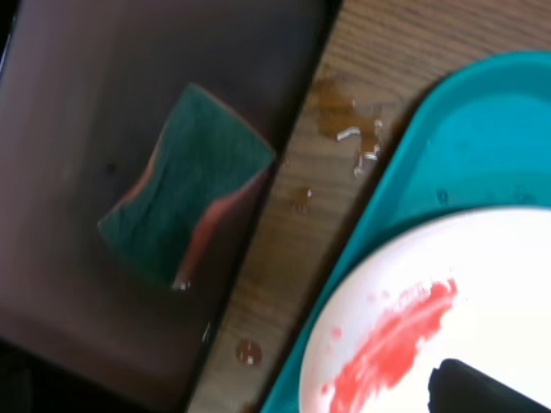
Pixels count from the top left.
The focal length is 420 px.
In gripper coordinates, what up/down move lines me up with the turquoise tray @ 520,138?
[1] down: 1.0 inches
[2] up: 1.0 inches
[2] up: 1.0 inches

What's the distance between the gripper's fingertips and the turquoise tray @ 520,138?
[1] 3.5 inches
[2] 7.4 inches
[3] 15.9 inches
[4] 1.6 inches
[2] 7.4 inches

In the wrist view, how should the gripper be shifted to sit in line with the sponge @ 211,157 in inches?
Left: 0.3 inches / up: 0.7 inches

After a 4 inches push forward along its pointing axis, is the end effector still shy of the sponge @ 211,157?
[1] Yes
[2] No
[1] Yes

